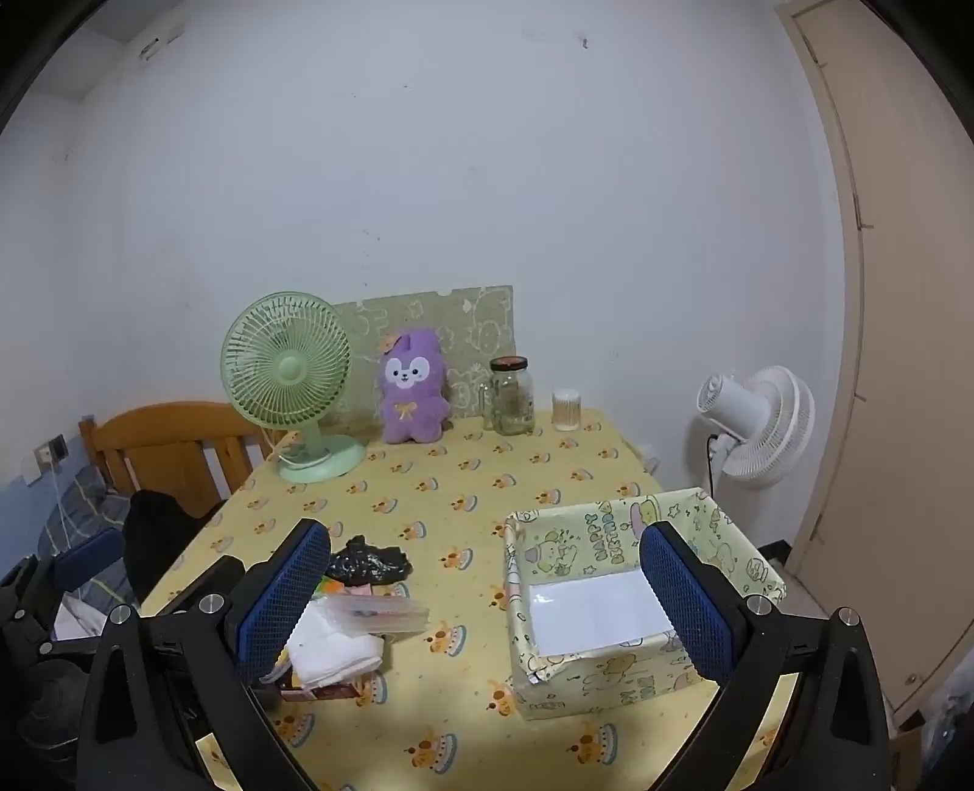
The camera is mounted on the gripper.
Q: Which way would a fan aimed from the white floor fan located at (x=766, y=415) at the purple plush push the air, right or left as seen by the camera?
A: left
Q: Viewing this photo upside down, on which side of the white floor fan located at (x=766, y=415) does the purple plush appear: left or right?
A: right
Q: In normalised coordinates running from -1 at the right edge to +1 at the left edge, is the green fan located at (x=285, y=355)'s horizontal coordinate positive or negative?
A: positive
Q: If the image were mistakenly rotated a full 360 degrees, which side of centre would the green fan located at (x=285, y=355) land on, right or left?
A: left
